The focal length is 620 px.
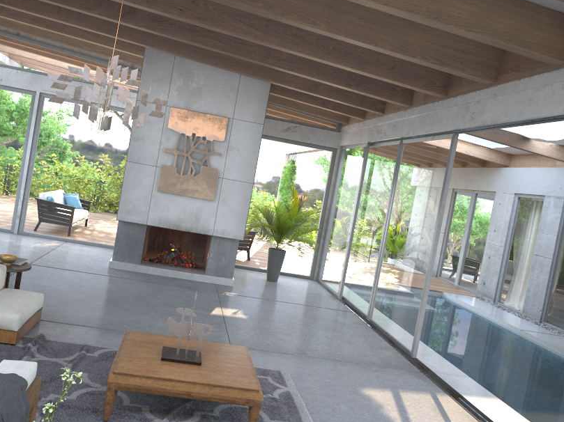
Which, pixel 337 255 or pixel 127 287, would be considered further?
pixel 337 255

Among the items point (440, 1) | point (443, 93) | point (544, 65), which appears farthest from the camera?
point (443, 93)

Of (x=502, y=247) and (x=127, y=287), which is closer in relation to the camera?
(x=127, y=287)

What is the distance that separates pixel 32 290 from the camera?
24.3ft

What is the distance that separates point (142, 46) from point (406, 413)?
287 inches

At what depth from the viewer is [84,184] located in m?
11.7

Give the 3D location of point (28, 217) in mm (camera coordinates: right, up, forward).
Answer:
(-4764, -125, 11581)

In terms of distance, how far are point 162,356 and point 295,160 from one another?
8106mm

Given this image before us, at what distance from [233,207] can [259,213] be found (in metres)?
2.27

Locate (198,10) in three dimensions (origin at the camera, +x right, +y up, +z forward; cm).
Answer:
(-93, 222, 683)

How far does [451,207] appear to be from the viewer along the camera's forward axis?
1687cm

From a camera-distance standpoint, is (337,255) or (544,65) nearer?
(544,65)

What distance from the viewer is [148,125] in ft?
31.9

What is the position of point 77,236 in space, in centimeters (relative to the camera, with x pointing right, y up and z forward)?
(-391, -49, 1174)

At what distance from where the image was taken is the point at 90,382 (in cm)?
474

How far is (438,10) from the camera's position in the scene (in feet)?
15.8

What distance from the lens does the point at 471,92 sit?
6688mm

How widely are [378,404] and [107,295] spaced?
390 cm

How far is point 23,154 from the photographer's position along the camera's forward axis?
11454mm

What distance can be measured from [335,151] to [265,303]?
4.33m

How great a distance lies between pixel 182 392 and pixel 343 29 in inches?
144

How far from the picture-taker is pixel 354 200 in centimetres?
1078

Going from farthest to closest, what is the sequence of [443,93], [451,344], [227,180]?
[227,180], [451,344], [443,93]
